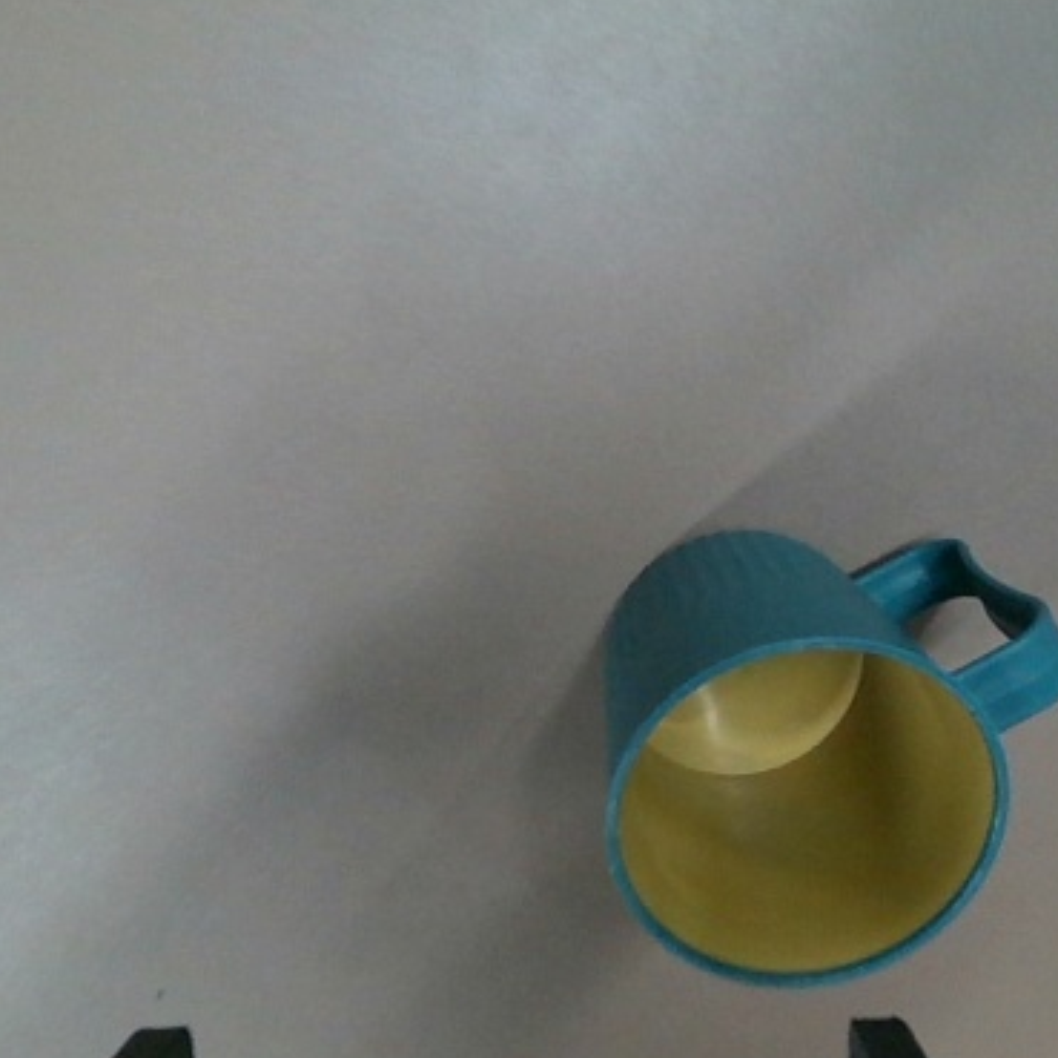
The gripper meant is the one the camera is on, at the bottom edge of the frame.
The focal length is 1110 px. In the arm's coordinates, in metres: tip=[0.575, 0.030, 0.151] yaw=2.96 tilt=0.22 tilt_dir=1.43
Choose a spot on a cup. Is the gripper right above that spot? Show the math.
Cup: at (807, 795)
Going straight down, the gripper lands at: (551, 655)
Error right in the picture ~ 0.070 m
Error up in the picture ~ -0.035 m
Picture right, in the arm's axes = (cos(yaw), sin(yaw)) = (cos(2.96), sin(2.96)) = (-0.984, 0.181)
Picture up, in the arm's axes = (-sin(yaw), cos(yaw)) = (-0.181, -0.984)
Move = error right * picture right + error up * picture up = 0.070 * (-0.984, 0.181) + (-0.035) * (-0.181, -0.984) = (-0.063, 0.047) m
Goal = tip + move = (0.575, 0.030) + (-0.063, 0.047) = (0.512, 0.077) m
Distance to move = sqrt((-0.063)**2 + 0.047**2) = 0.079 m
Lined up (within 0.02 m)? 0.079 >= 0.02, so no
